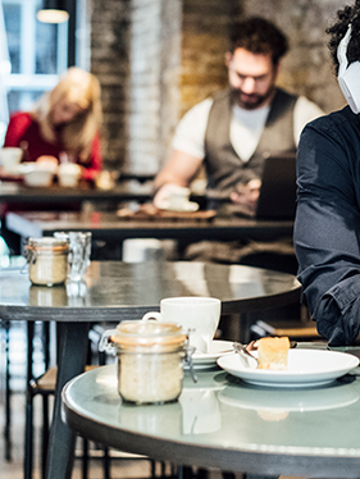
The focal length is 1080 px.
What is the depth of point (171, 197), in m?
3.674
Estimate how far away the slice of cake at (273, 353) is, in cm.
146.3
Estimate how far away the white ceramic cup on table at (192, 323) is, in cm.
167.3
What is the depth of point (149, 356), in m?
1.348
